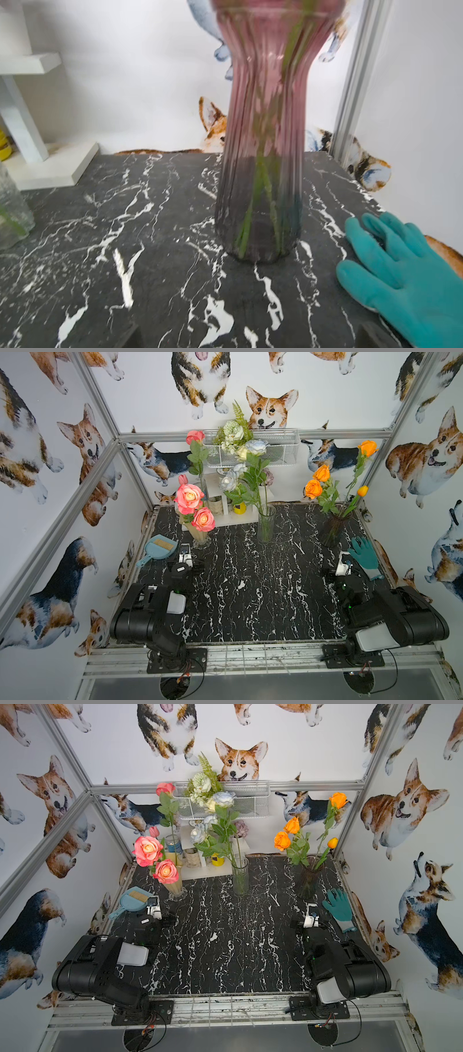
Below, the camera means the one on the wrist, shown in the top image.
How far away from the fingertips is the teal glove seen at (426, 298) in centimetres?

The teal glove seen at (426, 298) is 20.0 centimeters away.

